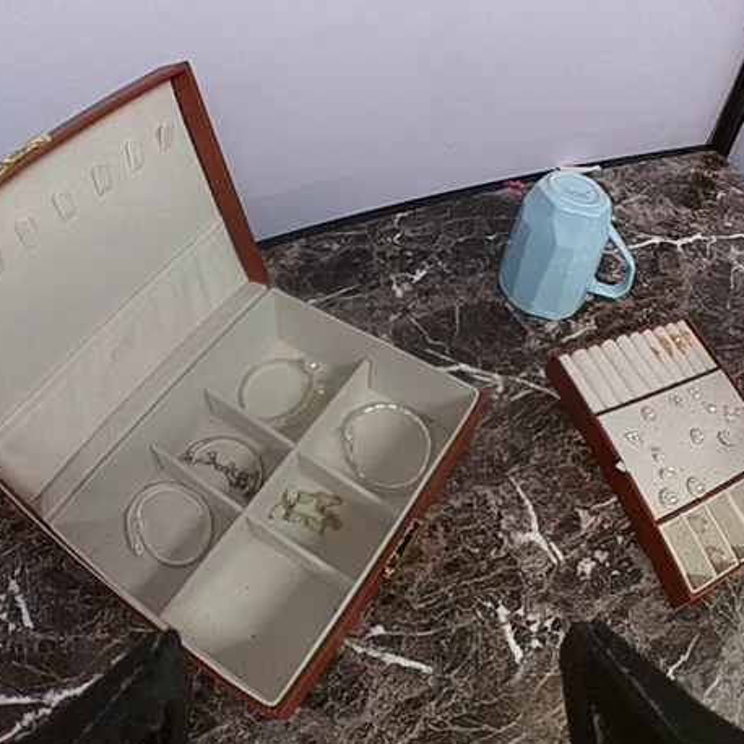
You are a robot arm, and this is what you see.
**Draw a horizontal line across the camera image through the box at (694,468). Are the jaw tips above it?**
no

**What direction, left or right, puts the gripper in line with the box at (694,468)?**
right

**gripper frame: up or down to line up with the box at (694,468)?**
down

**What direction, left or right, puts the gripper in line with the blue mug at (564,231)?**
right

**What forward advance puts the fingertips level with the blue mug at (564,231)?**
34.6 cm

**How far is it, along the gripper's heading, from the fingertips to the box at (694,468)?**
23.3 cm

